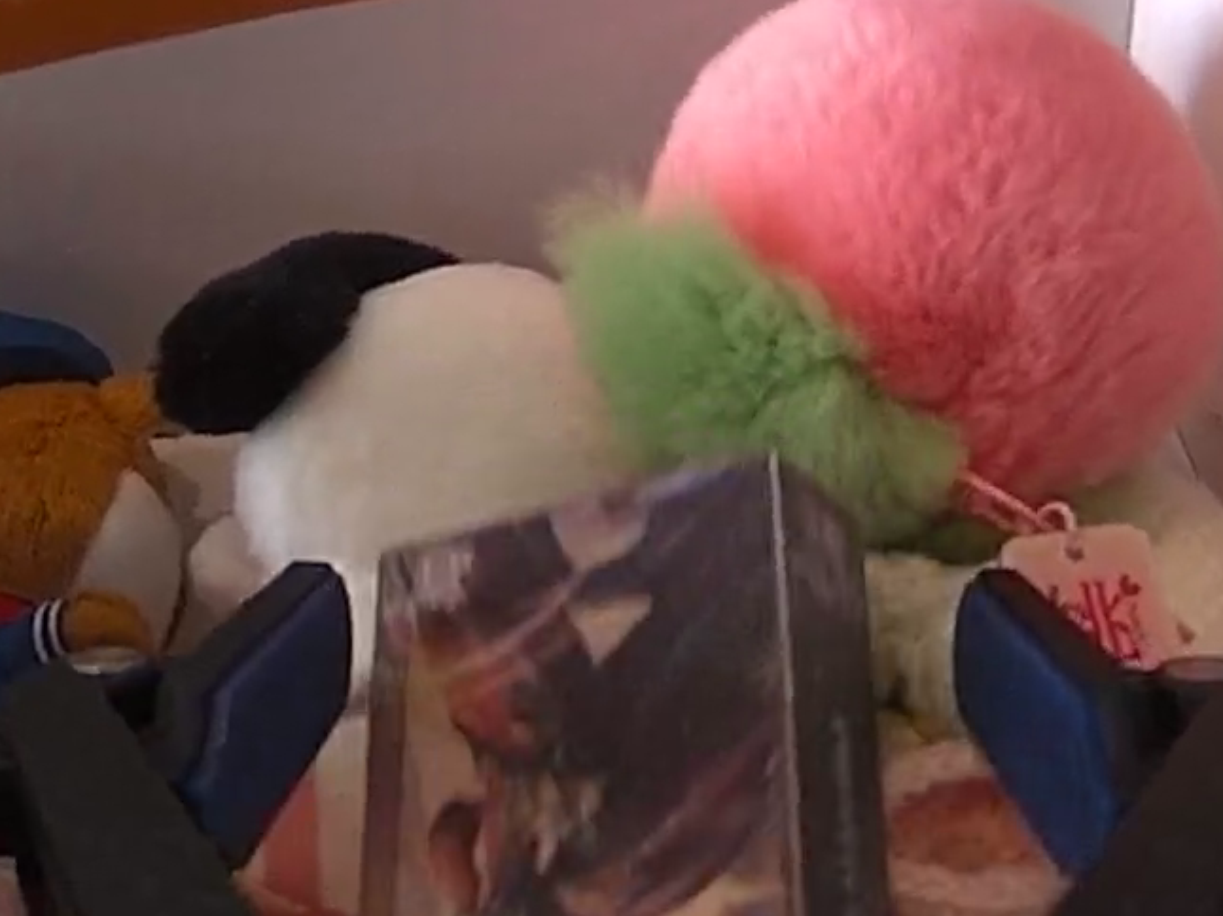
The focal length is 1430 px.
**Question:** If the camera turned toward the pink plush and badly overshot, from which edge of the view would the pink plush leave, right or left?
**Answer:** left

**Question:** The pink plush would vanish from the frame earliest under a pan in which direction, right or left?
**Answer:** left

